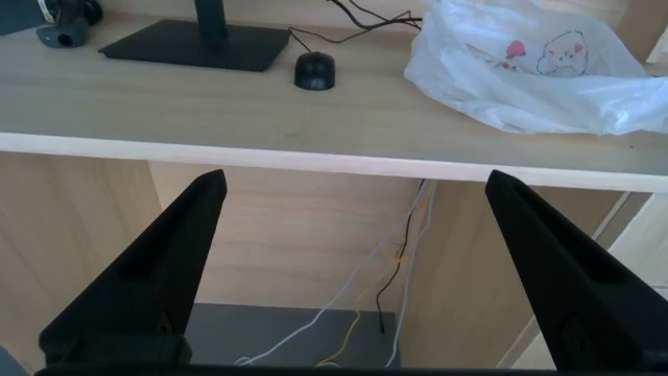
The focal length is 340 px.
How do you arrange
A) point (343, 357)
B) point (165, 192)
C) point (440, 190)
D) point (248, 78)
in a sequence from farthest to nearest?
point (343, 357), point (165, 192), point (440, 190), point (248, 78)

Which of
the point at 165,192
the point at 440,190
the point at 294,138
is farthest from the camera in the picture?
the point at 165,192

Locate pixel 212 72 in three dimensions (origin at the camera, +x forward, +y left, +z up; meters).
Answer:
(0.406, 0.145, 0.148)

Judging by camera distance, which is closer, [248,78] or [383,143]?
[383,143]

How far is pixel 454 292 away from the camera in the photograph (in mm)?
684

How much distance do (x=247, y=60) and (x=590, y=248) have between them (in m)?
0.432

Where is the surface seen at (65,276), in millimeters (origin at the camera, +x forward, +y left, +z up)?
(578, 458, -136)

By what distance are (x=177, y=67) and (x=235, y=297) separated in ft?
2.795

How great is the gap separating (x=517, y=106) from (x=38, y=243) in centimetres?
67.5

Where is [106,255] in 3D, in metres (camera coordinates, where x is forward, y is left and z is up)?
(0.682, 0.455, -0.119)

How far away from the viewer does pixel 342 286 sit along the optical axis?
1.049 m

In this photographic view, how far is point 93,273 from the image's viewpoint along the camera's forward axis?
645mm

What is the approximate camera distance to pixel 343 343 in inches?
40.86

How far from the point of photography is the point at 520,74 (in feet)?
1.015

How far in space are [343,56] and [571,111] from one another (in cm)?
30.5

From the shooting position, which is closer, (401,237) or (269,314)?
(401,237)

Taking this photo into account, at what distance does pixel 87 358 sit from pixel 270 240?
35.33 inches

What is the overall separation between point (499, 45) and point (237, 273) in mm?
879

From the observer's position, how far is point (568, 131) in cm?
31.7

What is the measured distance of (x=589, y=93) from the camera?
264 mm

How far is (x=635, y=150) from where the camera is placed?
32.7cm

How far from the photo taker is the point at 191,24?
20.58 inches
